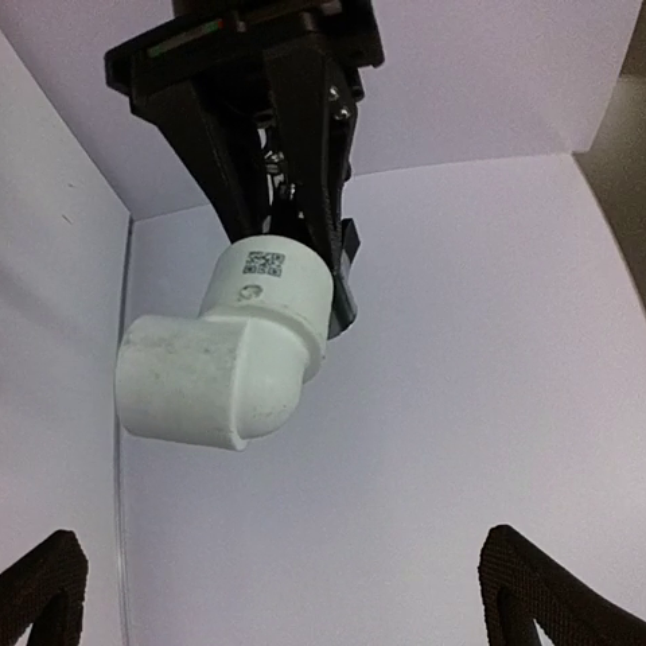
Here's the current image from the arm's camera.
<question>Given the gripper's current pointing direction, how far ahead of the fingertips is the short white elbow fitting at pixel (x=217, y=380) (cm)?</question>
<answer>2.3</answer>
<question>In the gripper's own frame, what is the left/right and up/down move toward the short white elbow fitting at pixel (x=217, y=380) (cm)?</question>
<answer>left by 1.7, up by 3.2</answer>
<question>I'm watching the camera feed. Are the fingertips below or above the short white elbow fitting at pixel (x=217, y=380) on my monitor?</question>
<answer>below</answer>
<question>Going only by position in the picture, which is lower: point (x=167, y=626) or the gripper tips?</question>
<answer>point (x=167, y=626)</answer>
